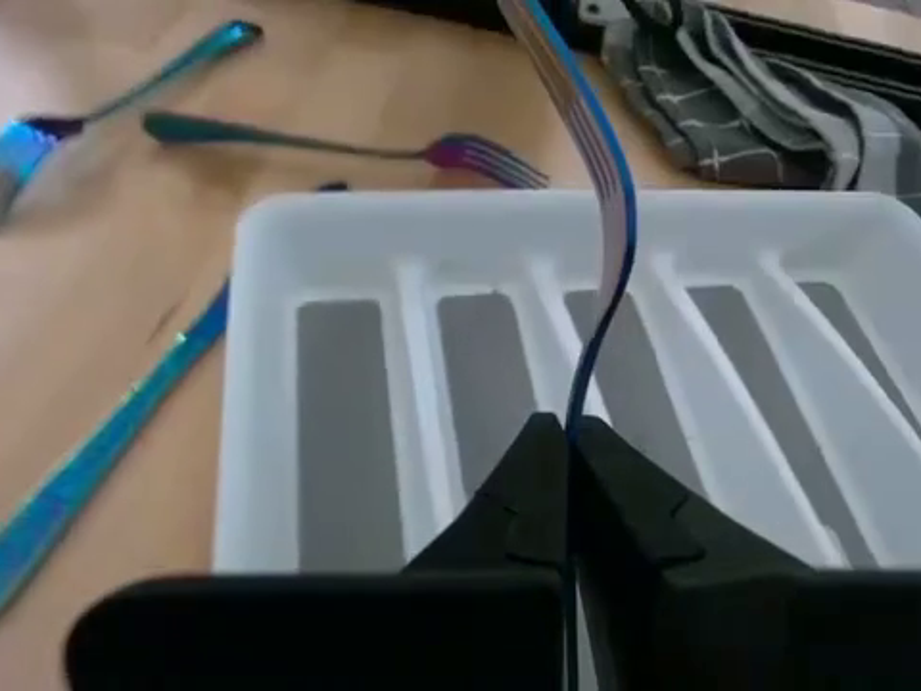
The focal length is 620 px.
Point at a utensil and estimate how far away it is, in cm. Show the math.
Location: (467, 152)
Edge pixels: (145, 117), (531, 166)
Size in pixels = √((531 − 145)² + (166 − 117)²) = 389 px
True size ≈ 20.0 cm
Distance from the camera = focal length × true size ÷ size in pixels = 620 × 20.0 ÷ 389 = 31.9 cm
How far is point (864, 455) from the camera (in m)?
0.256
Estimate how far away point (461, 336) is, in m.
0.266
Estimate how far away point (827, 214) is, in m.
0.288
